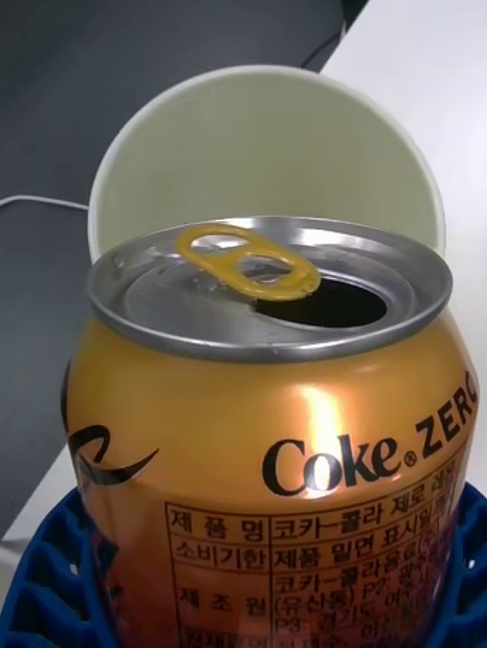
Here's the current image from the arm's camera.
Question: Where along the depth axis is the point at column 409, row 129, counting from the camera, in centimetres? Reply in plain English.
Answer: It's 61.1 centimetres away.

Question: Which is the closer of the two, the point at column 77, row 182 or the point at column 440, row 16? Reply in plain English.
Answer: The point at column 440, row 16 is the nearer one.

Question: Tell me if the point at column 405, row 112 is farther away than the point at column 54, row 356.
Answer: nope

